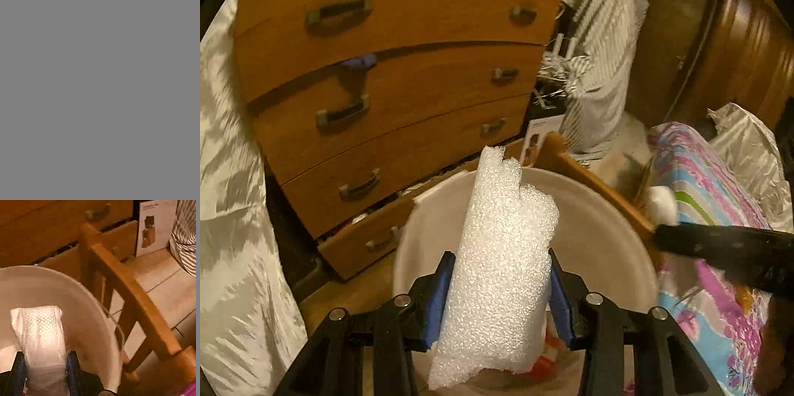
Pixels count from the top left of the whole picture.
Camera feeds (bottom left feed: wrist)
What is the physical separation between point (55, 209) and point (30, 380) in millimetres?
537

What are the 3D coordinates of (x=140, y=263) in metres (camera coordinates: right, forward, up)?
(0.203, 0.927, 0.160)

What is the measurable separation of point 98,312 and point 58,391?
11.2cm

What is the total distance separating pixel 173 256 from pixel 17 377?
1.00m

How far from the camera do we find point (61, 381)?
0.360 feet

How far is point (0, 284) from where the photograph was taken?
25.1 cm

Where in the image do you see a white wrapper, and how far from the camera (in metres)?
(43, 345), 0.113 metres

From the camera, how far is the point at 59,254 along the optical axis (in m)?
0.68

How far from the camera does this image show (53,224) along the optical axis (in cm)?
57.5

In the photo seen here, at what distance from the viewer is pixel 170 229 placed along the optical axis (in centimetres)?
89.6

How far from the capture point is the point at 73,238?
0.67m

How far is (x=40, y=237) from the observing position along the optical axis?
58.3 cm

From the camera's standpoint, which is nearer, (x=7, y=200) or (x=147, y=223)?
(x=7, y=200)

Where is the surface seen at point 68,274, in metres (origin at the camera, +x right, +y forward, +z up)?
(-0.112, 0.758, 0.088)

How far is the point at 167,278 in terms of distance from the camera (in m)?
0.89

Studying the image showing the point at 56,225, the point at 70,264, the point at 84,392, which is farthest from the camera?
the point at 70,264

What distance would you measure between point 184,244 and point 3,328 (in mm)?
944

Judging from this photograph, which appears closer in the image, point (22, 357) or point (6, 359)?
point (22, 357)
